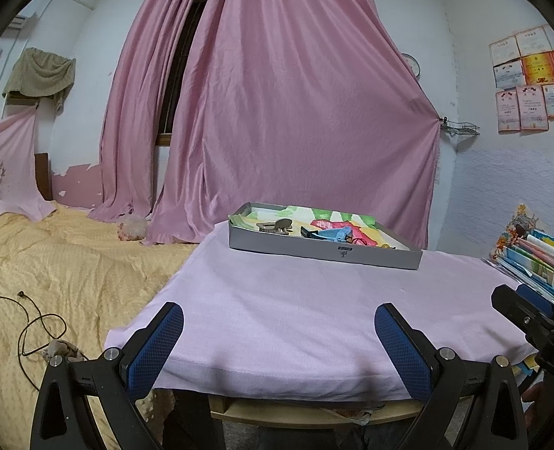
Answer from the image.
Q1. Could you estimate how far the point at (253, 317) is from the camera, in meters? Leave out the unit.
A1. 0.197

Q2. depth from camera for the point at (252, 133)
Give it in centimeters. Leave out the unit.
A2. 112.5

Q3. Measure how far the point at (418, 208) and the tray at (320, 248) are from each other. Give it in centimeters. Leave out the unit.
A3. 118.9

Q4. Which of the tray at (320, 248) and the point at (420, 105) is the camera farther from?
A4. point at (420, 105)

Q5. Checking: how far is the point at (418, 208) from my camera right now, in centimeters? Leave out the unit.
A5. 121.9

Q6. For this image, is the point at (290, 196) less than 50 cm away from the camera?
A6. no

